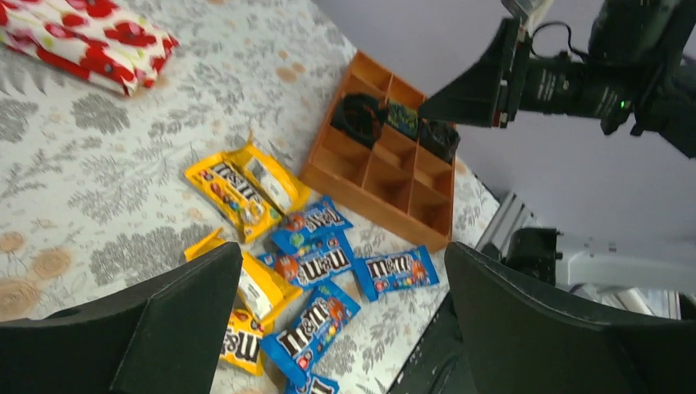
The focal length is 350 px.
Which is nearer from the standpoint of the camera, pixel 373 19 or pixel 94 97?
pixel 94 97

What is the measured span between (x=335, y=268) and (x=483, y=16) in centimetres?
59.0

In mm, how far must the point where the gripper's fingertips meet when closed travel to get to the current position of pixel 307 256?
320

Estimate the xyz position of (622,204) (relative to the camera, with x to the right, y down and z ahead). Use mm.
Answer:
(563, 8, 719)

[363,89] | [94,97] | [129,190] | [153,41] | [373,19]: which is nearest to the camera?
[129,190]

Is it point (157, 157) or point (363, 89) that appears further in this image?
point (363, 89)

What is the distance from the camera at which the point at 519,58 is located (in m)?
0.32

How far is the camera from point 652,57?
0.983ft

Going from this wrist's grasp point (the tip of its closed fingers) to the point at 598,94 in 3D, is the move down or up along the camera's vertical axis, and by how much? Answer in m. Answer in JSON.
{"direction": "up", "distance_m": 0.113}

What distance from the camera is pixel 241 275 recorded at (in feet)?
1.25

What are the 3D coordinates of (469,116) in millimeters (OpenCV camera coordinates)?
(123, -86, 360)

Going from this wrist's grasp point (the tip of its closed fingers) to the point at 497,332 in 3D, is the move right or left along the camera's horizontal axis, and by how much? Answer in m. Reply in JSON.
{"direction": "right", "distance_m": 0.044}

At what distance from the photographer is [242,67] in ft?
1.95

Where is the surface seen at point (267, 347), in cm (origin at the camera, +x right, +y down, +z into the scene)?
(-8.6, 15.4, 37.0)

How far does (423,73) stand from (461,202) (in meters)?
0.32

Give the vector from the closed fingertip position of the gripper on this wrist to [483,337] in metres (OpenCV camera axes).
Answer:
(0.043, 0.023, -0.041)

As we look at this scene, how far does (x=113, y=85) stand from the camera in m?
0.44

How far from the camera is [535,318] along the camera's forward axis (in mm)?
79

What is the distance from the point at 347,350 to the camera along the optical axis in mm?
438

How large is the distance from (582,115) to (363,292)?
332 millimetres

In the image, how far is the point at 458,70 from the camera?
0.78 meters

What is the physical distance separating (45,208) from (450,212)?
539 mm

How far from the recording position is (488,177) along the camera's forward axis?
0.85 metres

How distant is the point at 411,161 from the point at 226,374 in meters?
0.44

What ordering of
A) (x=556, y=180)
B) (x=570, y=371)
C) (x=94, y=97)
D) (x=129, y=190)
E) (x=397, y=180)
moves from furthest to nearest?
(x=556, y=180)
(x=397, y=180)
(x=94, y=97)
(x=129, y=190)
(x=570, y=371)

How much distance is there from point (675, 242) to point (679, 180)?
0.14 meters

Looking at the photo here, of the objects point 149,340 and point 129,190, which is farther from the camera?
point 129,190
